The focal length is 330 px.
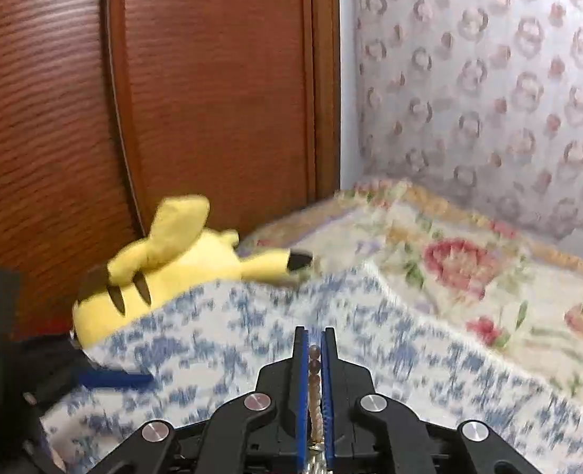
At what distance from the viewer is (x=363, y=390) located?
0.084 meters

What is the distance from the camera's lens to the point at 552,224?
143.5 cm

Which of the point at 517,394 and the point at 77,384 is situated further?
the point at 517,394

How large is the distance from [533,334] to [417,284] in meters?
0.357

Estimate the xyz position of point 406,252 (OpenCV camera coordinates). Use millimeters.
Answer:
(360, 45, 984)

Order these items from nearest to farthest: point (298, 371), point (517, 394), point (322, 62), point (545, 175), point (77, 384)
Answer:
point (298, 371), point (77, 384), point (517, 394), point (322, 62), point (545, 175)

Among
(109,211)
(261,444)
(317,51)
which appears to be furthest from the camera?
(317,51)

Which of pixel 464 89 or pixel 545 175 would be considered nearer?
pixel 545 175

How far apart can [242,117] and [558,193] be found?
66.03 inches

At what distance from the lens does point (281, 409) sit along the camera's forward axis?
78mm

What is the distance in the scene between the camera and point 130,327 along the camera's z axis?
386mm

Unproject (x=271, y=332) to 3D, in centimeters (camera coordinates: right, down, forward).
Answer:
(-2.4, 11.2, 37.2)

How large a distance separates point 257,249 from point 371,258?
335 mm

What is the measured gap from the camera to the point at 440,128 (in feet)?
5.716

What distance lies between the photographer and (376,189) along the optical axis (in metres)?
1.279

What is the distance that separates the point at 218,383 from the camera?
310mm

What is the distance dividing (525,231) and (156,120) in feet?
6.377

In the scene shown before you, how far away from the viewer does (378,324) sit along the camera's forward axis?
0.639 m

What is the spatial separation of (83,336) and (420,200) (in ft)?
3.950

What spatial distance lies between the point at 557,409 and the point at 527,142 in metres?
1.564

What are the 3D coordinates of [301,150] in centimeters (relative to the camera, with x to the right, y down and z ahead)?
(3.5, -33.4, 122.9)

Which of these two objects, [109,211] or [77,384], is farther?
[109,211]

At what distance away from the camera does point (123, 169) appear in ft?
2.578
